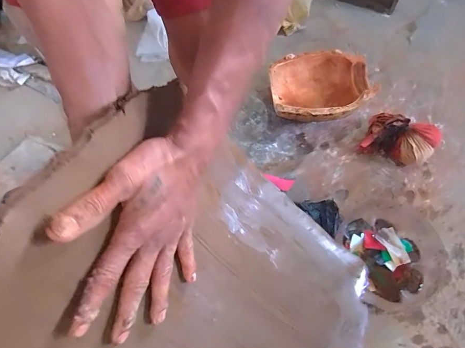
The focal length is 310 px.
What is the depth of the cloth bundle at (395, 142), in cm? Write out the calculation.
Edge pixels: (369, 121), (440, 144)
Real size ≈ 24.3 cm
Size in the image = √((440 - 369)² + (144 - 121)²) = 75 px
Distance from the camera = focal length × real size / size in the image = 310 × 24.3 / 75 = 100.4 cm
